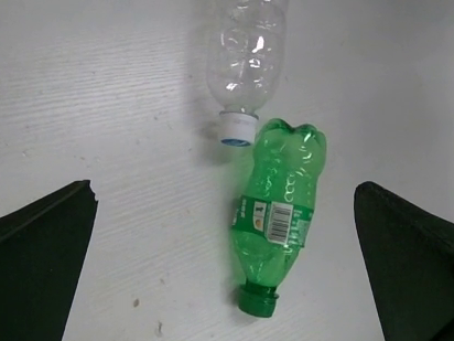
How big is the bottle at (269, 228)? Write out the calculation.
Physical span: about 15.6 cm
Edge pixels: (246, 312), (299, 126)
Span in pixels = sqrt((299 - 246)^2 + (312 - 126)^2) = 193 px
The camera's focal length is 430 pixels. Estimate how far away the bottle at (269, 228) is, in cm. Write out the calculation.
Distance = focal length * physical span / span in pixels = 430 * 15.6 / 193 = 34.8 cm
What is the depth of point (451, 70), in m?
0.548
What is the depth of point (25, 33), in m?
0.314
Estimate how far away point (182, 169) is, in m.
0.356
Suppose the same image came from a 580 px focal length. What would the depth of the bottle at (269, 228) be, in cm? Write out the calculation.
Distance = focal length * physical span / span in pixels = 580 * 15.6 / 193 = 46.9 cm
